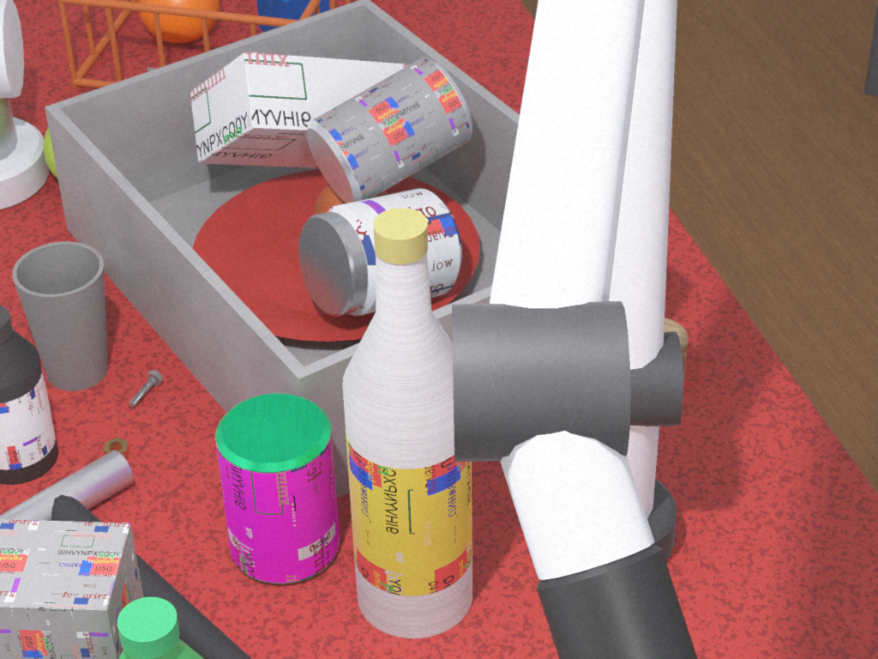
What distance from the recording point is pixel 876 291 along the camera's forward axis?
257.4 cm

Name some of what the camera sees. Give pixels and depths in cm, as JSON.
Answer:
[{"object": "cup", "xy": [66, 315], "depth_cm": 130.9}, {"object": "can", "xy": [389, 130], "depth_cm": 137.0}]

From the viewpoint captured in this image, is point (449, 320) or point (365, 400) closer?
point (365, 400)

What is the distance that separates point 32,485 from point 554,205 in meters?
0.692

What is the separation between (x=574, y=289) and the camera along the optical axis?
68.2cm

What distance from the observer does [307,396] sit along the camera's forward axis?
120.0 centimetres

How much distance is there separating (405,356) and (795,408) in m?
0.406

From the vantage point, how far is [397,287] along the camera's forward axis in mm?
1020

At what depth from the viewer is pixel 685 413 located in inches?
52.46

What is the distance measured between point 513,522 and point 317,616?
0.504ft

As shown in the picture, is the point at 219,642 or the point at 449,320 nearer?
the point at 219,642

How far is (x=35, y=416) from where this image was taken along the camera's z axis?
4.143 ft

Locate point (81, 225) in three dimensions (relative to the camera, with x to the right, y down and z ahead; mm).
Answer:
(-291, -85, 1484)

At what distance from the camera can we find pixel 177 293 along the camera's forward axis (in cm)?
133.5

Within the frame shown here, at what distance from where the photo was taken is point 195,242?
1470 millimetres

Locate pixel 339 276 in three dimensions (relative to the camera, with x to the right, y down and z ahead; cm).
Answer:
(-7.3, -3.9, 134.1)

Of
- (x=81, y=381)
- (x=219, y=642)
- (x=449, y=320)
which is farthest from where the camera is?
(x=81, y=381)

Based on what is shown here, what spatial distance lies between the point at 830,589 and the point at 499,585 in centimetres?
21.7
